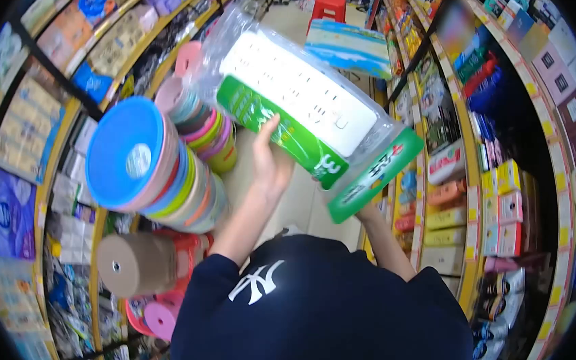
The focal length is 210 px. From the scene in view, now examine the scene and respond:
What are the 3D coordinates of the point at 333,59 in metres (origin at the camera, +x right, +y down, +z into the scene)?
(0.294, -0.769, 1.149)

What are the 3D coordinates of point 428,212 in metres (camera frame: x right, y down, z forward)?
(0.484, 0.113, 0.592)

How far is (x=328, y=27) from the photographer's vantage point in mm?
1234

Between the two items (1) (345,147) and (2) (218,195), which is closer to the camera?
(1) (345,147)

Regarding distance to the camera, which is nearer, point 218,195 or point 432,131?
point 432,131

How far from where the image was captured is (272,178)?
0.291 meters

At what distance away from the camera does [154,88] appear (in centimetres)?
84.9

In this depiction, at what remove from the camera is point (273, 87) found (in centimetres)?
25.9

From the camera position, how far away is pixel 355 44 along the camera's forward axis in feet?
3.915

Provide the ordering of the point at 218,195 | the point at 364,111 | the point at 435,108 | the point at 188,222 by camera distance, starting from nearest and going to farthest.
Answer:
the point at 364,111
the point at 435,108
the point at 188,222
the point at 218,195

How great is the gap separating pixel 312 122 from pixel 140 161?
0.615 metres

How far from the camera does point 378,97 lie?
1.497 meters

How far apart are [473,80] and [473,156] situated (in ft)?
0.836

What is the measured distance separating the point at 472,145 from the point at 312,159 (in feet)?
1.623

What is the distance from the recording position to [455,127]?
578 millimetres

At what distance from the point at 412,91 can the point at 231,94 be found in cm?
89.1

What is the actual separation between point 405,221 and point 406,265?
1.686 feet

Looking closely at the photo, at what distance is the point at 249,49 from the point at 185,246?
1024 millimetres

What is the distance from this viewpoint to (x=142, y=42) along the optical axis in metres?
0.639

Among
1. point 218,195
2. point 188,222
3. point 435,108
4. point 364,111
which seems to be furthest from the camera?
point 218,195

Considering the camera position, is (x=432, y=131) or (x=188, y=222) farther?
(x=188, y=222)

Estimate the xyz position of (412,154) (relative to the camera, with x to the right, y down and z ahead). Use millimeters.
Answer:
(162, -32, 234)

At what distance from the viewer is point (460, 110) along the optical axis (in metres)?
0.444
